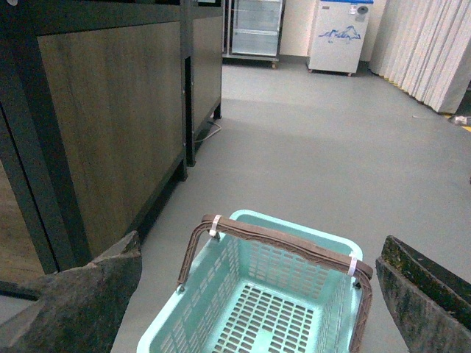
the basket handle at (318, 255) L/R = Right
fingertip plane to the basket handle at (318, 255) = 227 millimetres
